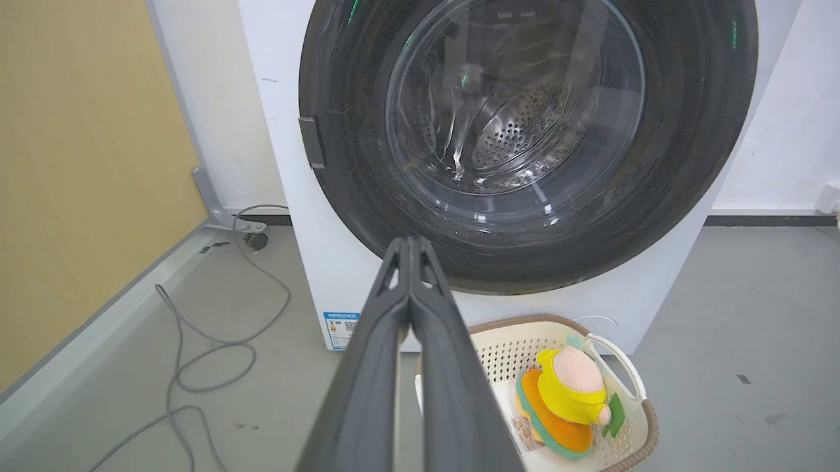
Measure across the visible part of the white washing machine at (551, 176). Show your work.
True span: about 54.8 cm
Edge pixels: (281, 176), (722, 176)
Apparent span = 722 - 281 = 441 px
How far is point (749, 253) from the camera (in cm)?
89.2
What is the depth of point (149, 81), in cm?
80.9
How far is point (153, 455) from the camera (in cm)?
52.1
